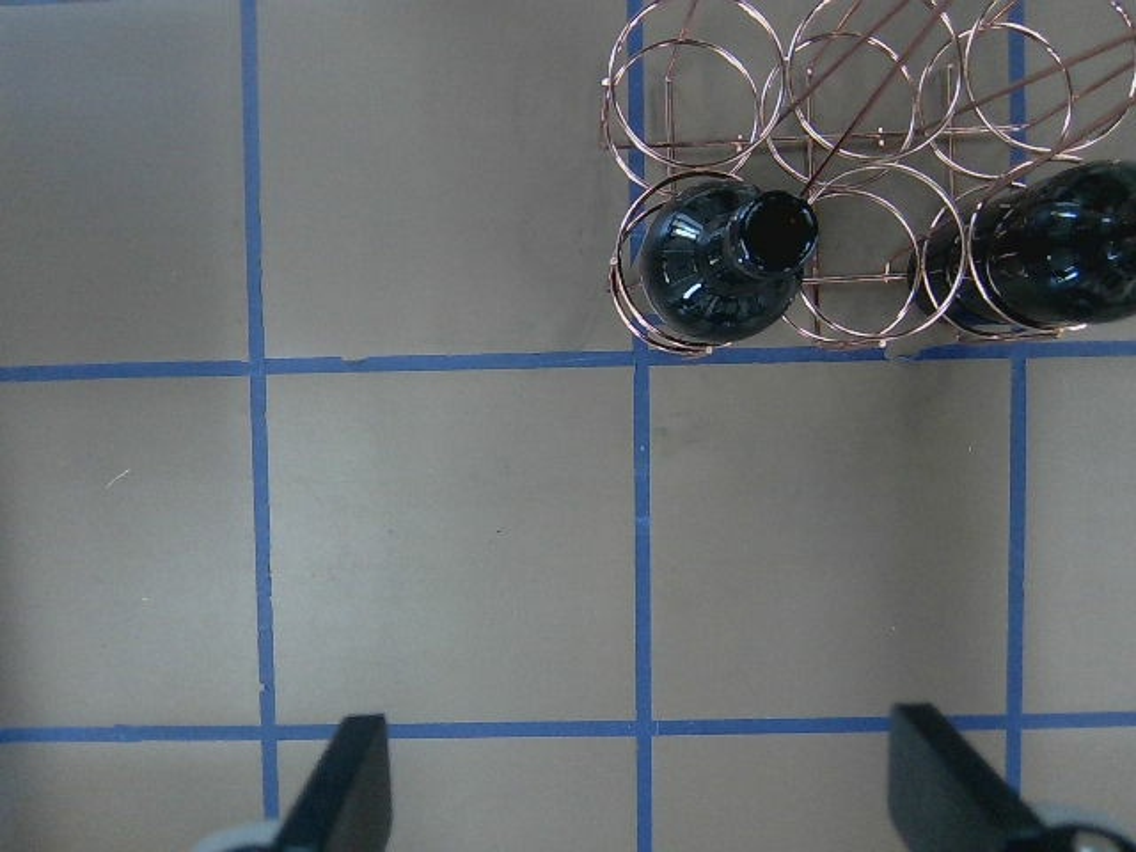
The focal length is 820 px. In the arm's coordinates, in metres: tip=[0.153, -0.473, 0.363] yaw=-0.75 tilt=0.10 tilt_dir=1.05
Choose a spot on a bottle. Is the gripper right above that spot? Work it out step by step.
Bottle: pixel (728, 247)
Spot straight below the gripper: (607, 520)
Gap right in the picture: about 0.040 m
Gap up in the picture: about 0.119 m
Picture right, in the arm's axes = (cos(yaw), sin(yaw)) = (cos(-0.75), sin(-0.75)) = (0.732, -0.682)
Picture up, in the arm's axes = (-sin(yaw), cos(yaw)) = (0.682, 0.732)
Move = gap right * picture right + gap up * picture up = 0.040 * (0.732, -0.682) + 0.119 * (0.682, 0.732) = (0.110, 0.060) m
Target = tip + move = (0.153, -0.473) + (0.110, 0.060) = (0.263, -0.413) m
Distance to move = sqrt(0.110^2 + 0.060^2) = 0.125 m
Lined up (within 0.02 m)? 0.125 >= 0.02, so no
